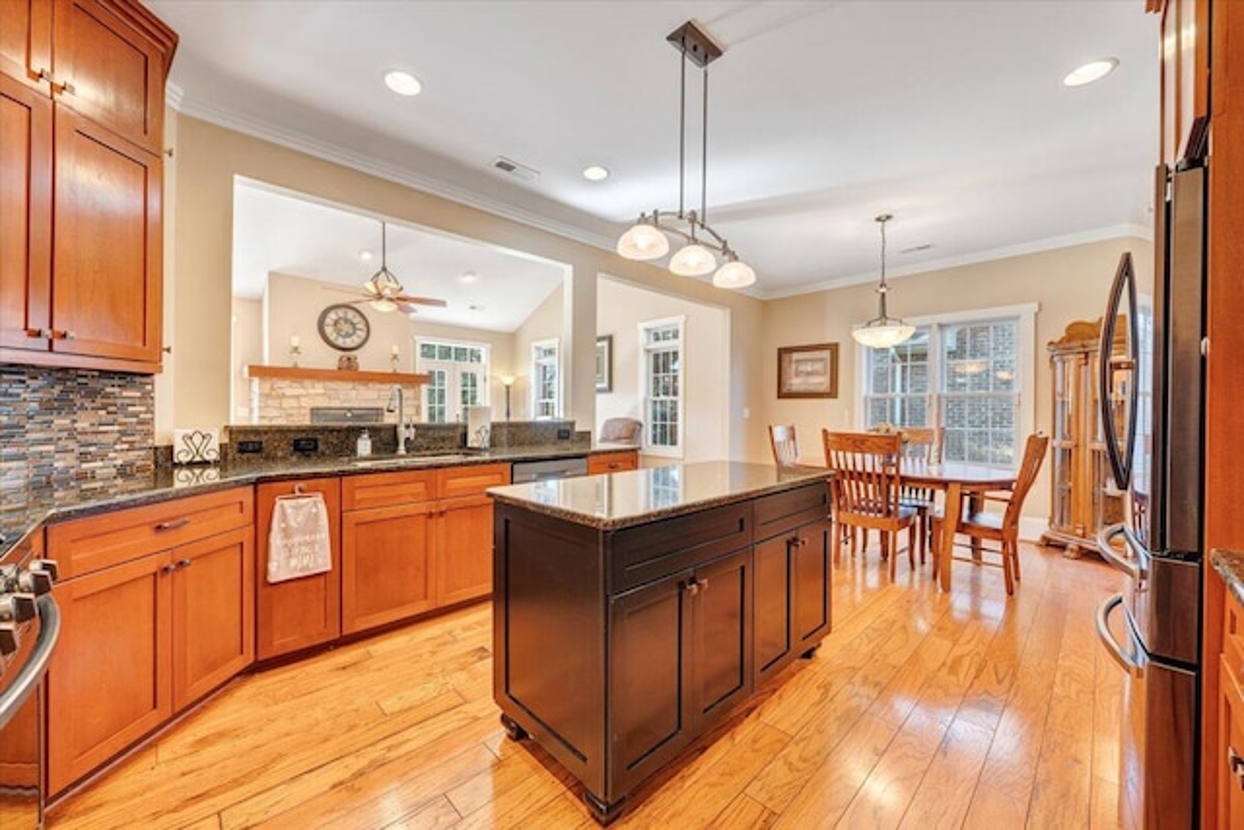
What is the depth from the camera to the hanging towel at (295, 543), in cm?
227.0
